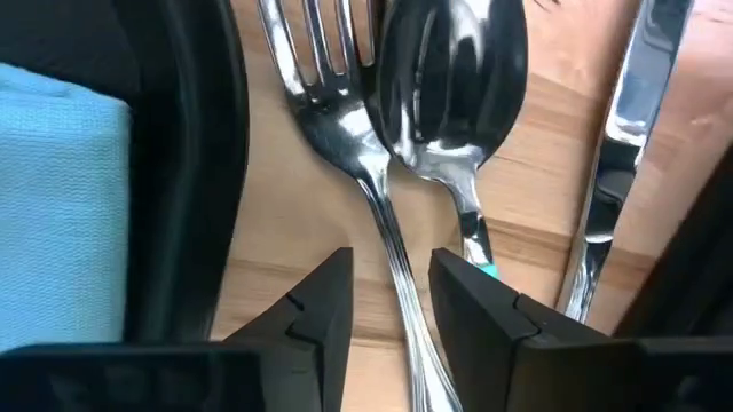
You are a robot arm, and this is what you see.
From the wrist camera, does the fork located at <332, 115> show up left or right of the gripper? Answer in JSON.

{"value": "left"}

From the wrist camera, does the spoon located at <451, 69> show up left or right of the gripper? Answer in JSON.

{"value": "right"}

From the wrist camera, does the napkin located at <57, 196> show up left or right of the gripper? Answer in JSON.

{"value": "left"}

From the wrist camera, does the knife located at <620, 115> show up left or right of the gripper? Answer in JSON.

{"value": "right"}

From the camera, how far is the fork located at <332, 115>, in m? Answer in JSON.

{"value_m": 0.095}

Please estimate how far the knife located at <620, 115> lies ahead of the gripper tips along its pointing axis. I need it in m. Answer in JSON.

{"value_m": 0.015}

